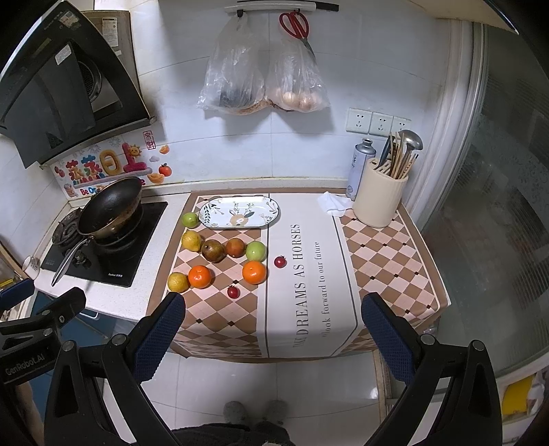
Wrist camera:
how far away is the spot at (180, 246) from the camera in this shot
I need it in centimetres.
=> 64.4 centimetres
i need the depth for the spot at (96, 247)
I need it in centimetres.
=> 63.2 centimetres
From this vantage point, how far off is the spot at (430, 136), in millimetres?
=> 614 millimetres
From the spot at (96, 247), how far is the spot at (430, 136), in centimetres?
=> 141.7 centimetres
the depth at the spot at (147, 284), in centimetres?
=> 54.6 centimetres
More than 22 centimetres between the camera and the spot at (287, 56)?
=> Yes
